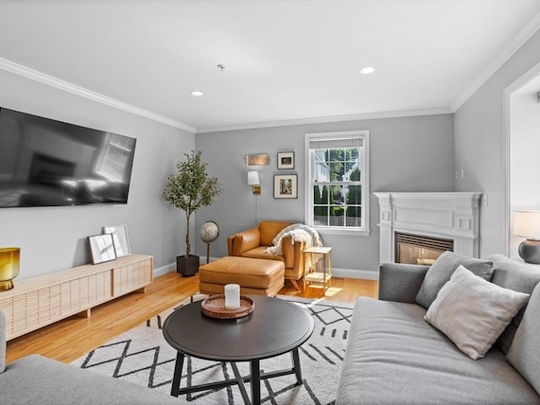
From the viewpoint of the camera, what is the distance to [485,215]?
3.13m

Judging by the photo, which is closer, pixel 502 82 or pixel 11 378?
pixel 11 378

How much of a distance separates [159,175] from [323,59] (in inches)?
119

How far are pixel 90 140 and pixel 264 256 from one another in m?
2.44

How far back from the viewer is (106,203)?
147 inches

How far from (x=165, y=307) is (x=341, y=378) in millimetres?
2501

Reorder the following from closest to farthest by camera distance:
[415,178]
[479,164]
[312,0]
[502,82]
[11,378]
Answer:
[11,378], [312,0], [502,82], [479,164], [415,178]

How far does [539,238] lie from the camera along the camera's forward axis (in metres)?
2.31

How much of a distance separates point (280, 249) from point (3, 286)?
282 centimetres

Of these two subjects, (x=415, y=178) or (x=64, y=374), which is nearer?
(x=64, y=374)

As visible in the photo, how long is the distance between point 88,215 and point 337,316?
9.80ft

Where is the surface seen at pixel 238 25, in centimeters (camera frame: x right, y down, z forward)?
(-22, -125, 221)

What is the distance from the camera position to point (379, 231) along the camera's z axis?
462cm

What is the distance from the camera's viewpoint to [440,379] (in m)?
1.31

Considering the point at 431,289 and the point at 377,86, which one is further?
the point at 377,86

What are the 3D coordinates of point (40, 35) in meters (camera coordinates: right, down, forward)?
(-1.72, -1.25, 2.31)

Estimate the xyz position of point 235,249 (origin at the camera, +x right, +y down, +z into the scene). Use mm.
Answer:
(-471, 643, 4312)

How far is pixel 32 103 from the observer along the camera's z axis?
9.87ft

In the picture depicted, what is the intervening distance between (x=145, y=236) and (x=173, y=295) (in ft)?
3.66

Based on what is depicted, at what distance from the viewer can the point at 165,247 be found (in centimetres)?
489

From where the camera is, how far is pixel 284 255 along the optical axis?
4.02 metres

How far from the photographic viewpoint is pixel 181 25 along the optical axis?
2200mm

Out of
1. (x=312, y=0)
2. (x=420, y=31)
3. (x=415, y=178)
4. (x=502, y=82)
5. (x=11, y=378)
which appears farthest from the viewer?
(x=415, y=178)
